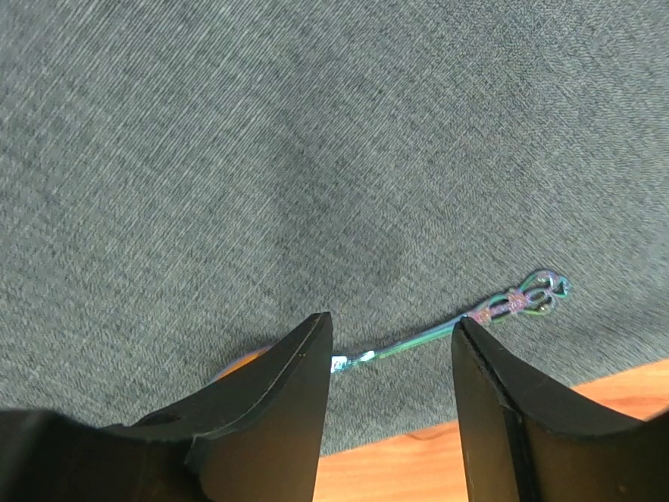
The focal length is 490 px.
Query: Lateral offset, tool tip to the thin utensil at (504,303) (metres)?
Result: Maybe 0.049 metres right.
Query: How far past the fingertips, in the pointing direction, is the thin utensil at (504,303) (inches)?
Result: 1.6 inches along the approach axis.
